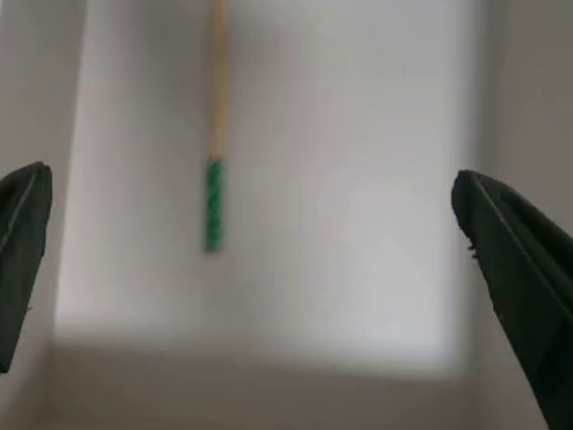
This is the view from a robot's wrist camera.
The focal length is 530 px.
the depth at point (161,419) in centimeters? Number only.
40.5
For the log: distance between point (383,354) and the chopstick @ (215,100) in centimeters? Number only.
23.1
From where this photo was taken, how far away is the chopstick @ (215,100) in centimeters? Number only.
40.8
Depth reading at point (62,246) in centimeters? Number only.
40.3
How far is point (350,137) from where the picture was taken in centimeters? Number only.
41.3
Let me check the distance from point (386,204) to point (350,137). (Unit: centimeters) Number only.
5.7
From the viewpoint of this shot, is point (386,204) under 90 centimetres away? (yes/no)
yes
